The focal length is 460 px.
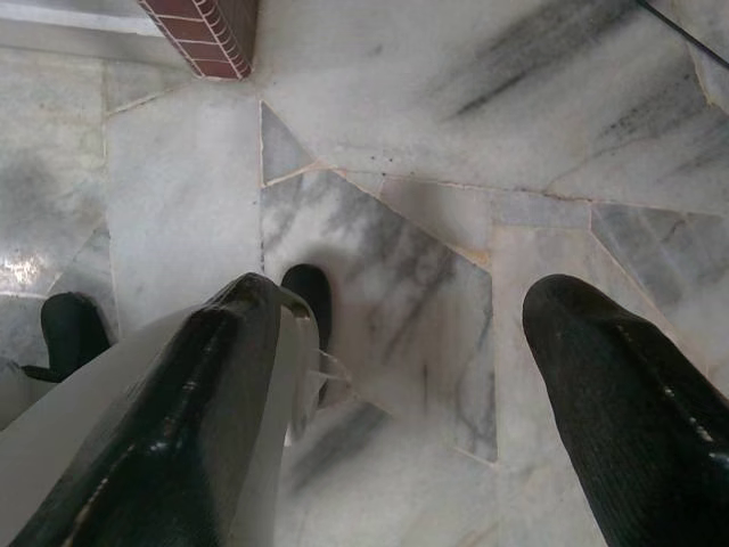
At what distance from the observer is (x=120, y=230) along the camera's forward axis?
0.626 meters

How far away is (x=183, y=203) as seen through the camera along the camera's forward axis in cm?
62.5

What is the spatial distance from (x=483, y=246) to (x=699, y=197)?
1.023 feet

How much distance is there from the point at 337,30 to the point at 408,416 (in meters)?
0.534

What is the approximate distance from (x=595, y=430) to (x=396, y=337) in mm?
569

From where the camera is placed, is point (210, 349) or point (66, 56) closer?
point (210, 349)

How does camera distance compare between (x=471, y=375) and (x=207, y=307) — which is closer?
(x=207, y=307)

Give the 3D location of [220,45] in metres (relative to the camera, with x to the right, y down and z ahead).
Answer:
(-0.160, -0.252, 0.517)

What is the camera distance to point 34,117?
24.32 inches

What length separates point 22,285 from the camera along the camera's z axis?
627mm

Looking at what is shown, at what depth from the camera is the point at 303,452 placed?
639 mm

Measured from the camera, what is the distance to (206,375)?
0.210 feet

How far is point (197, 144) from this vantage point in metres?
0.622

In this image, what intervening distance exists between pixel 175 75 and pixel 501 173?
45.9 cm

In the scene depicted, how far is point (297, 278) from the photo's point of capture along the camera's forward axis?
0.613 m

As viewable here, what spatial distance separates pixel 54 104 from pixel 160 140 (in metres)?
0.148

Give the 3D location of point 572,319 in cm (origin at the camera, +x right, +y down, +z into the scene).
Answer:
(3.6, 0.9, 8.0)

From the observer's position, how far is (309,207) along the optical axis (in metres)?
0.630

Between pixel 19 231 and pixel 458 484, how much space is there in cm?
69.5

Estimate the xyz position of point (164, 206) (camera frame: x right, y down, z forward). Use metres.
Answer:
(-0.269, -0.085, 0.625)

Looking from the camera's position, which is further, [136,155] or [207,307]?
[136,155]
